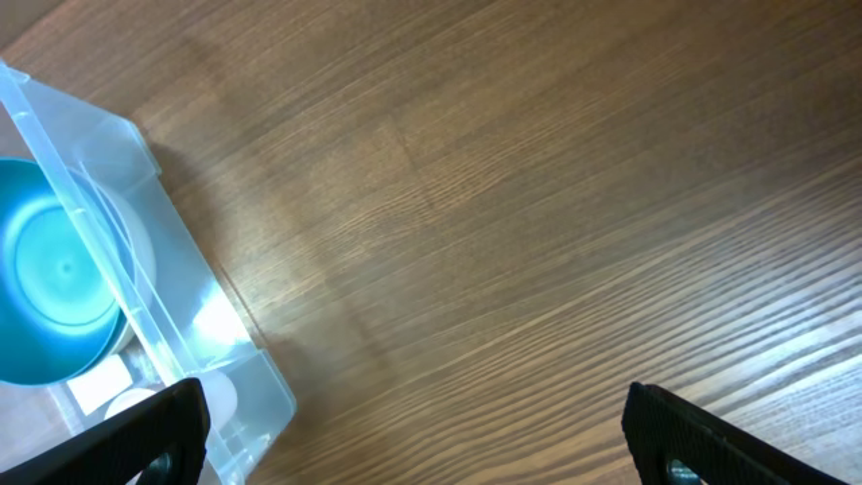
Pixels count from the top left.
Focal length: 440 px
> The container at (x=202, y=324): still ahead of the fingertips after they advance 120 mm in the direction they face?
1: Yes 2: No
1
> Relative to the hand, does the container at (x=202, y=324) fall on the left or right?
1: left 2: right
1
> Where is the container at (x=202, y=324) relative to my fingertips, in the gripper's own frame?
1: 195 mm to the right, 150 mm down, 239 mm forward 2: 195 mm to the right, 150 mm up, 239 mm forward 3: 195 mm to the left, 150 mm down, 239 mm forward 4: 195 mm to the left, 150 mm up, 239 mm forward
3
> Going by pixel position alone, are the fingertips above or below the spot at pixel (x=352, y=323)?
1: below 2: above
1
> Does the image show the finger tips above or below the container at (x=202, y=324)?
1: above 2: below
2
